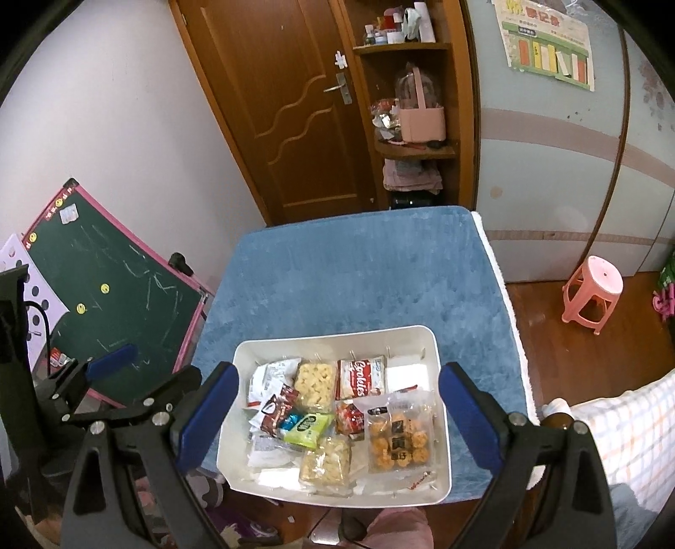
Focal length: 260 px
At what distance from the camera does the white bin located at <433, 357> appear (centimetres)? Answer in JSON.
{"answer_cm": 34.0}

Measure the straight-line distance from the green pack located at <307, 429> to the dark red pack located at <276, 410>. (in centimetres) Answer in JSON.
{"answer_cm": 5.2}

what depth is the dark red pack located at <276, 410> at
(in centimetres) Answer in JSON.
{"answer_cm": 33.0}

